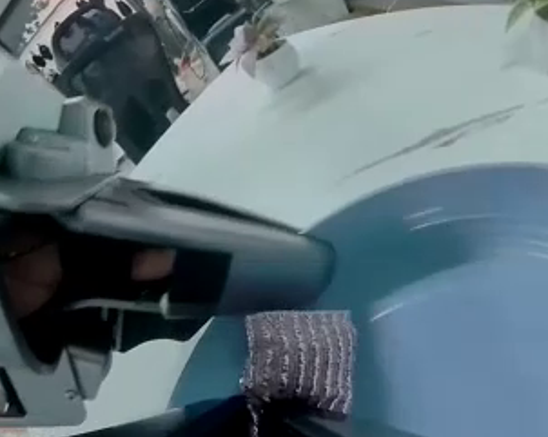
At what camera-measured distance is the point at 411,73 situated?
22.7 centimetres

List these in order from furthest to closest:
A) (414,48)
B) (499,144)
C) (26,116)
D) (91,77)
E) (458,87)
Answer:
(91,77) > (414,48) > (458,87) > (499,144) > (26,116)

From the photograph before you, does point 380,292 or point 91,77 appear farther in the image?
point 91,77

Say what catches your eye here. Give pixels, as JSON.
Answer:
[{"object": "grey metallic mesh scrubber", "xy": [293, 363]}]

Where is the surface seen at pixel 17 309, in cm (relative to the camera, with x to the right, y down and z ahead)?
(-8.2, 2.6, 6.4)

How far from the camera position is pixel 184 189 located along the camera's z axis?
289mm

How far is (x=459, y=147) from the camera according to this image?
155 millimetres

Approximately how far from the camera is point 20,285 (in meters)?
0.063

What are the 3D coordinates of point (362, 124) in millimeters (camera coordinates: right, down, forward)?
(69, -76, 213)

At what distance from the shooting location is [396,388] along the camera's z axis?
0.094 meters

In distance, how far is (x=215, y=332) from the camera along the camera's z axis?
0.378 feet

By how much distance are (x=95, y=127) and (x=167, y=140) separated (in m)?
0.349

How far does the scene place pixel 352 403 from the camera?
0.098 m

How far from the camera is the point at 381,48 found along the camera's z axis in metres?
0.282

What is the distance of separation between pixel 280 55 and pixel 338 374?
1.041 ft

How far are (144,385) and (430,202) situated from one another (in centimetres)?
20.5

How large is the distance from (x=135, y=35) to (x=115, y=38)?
0.091 m

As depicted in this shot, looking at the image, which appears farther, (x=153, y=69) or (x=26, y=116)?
(x=153, y=69)
